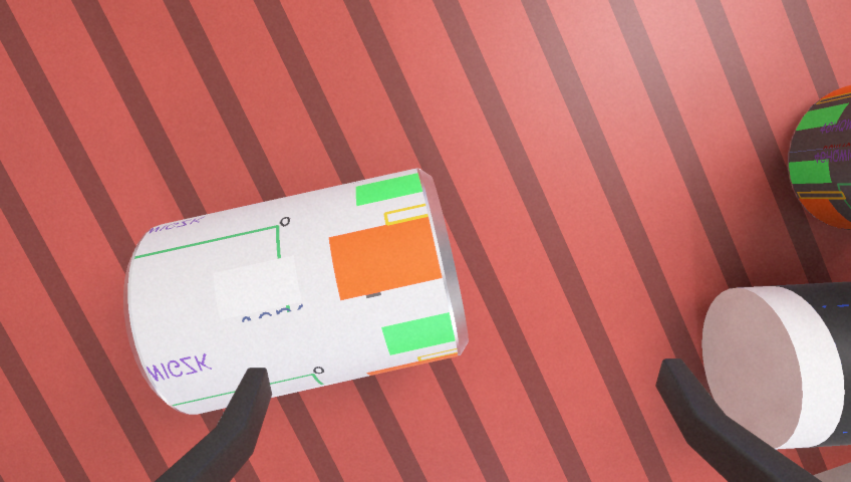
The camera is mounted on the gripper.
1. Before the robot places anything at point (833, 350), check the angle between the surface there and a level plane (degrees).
25
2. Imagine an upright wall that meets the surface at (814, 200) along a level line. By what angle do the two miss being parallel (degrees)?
0
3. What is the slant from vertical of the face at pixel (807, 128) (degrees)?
0
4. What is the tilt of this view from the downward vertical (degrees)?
5
